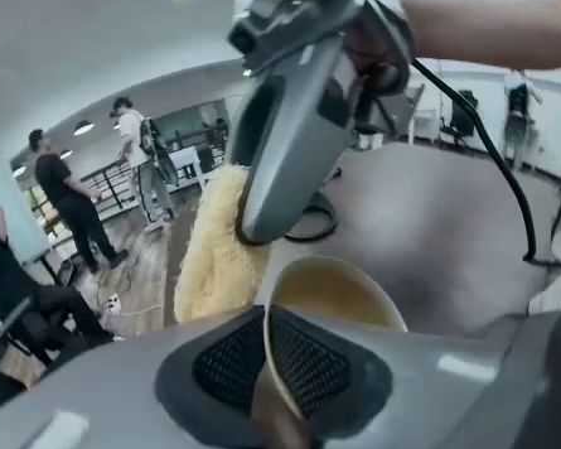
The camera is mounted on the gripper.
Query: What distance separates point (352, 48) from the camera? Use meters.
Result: 0.083 meters
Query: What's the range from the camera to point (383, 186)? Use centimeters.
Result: 54.3 centimeters
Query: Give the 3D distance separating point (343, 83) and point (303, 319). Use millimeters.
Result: 124 millimeters
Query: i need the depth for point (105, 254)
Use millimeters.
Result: 1621 millimeters
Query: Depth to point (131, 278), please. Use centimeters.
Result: 146.4 centimeters
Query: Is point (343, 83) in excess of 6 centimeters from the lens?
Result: yes
